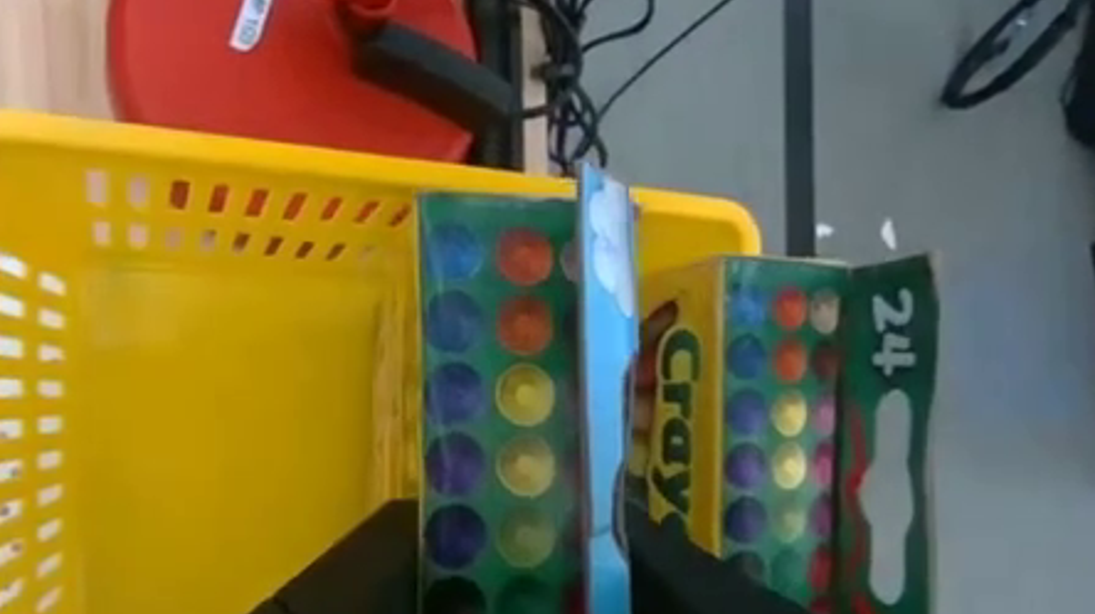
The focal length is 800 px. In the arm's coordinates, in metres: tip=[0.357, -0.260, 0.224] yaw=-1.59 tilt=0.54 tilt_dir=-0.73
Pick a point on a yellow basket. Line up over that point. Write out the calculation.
Yellow basket: at (159, 442)
Going straight down, the gripper lands at: (523, 529)
Gap right in the picture ≈ -0.044 m
Gap up in the picture ≈ 0.011 m
Picture right, in the arm's axes = (cos(yaw), sin(yaw)) = (cos(-1.59), sin(-1.59)) = (-0.019, -1.000)
Picture up, in the arm's axes = (-sin(yaw), cos(yaw)) = (1.000, -0.019)
Move = gap right × picture right + gap up × picture up = -0.044 × (-0.019, -1.000) + 0.011 × (1.000, -0.019) = (0.012, 0.044) m
Target = tip + move = (0.357, -0.260) + (0.012, 0.044) = (0.369, -0.216) m
Distance to move = √(0.012² + 0.044²) = 0.046 m
Already lined up (within 0.02 m)? 0.046 ≥ 0.02, so no
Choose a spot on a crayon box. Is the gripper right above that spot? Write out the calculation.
Crayon box: at (501, 390)
Going straight down, the gripper lands at: (523, 529)
Gap right in the picture ≈ -0.009 m
Gap up in the picture ≈ 0.019 m
Picture right, in the arm's axes = (cos(yaw), sin(yaw)) = (cos(-1.59), sin(-1.59)) = (-0.019, -1.000)
Picture up, in the arm's axes = (-sin(yaw), cos(yaw)) = (1.000, -0.019)
Move = gap right × picture right + gap up × picture up = -0.009 × (-0.019, -1.000) + 0.019 × (1.000, -0.019) = (0.019, 0.009) m
Target = tip + move = (0.357, -0.260) + (0.019, 0.009) = (0.376, -0.251) m
Distance to move = √(0.019² + 0.009²) = 0.021 m
Lined up (within 0.02 m)? 0.021 ≥ 0.02, so no
